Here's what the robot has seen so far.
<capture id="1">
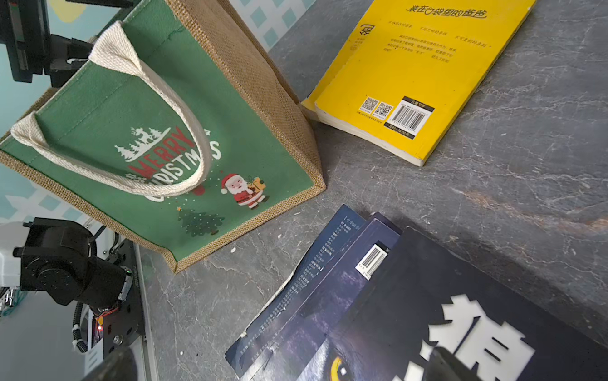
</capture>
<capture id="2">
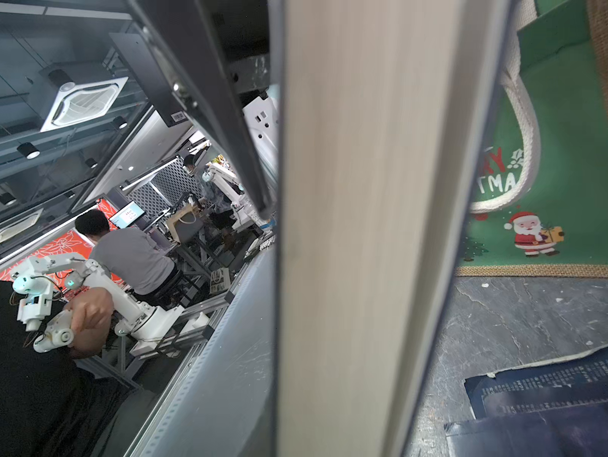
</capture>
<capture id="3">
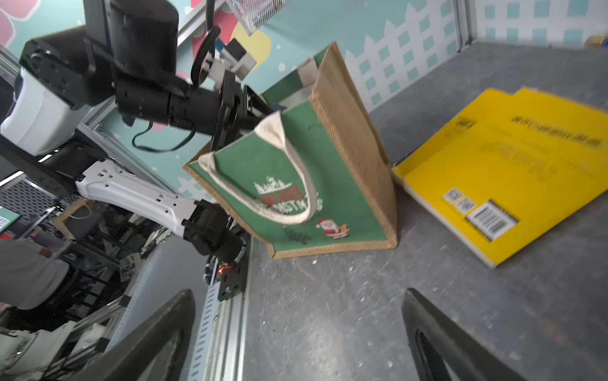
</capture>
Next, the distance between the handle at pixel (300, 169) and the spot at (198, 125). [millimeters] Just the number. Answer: 147
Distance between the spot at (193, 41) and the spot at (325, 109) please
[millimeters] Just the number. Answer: 500
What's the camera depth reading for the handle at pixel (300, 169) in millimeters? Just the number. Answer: 246
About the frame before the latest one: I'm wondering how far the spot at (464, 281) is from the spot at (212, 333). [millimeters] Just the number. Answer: 627
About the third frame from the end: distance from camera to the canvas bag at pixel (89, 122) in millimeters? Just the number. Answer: 261
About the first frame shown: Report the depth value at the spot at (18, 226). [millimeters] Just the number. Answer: 359
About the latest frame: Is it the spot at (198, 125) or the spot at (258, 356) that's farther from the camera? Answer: spot at (258, 356)
